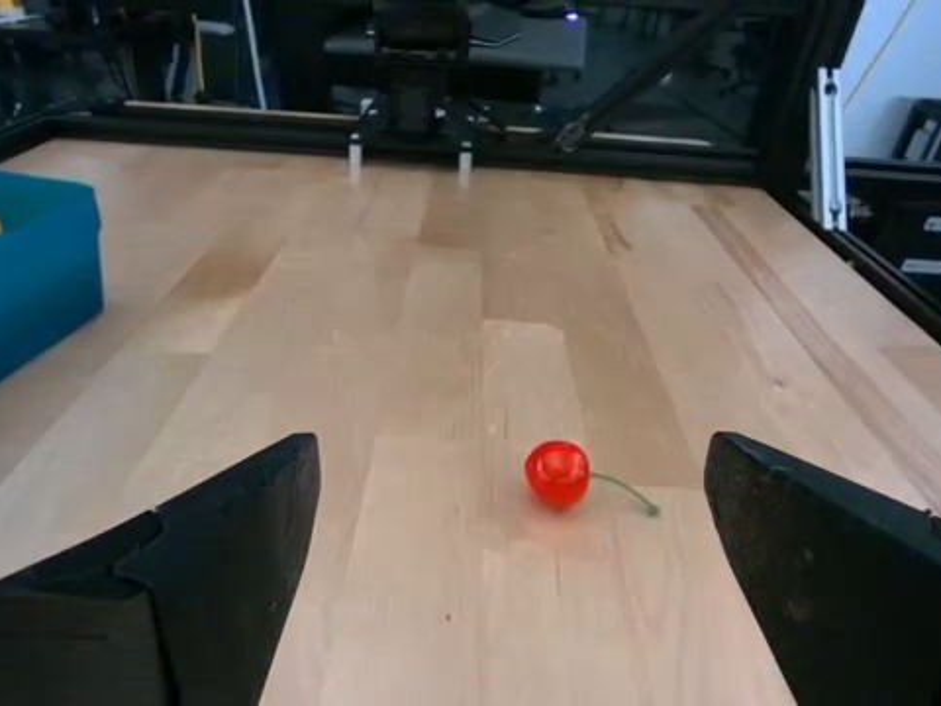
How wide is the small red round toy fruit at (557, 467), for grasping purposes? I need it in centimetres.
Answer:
2.4 cm.
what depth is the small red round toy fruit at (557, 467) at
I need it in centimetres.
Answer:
24.2 cm.
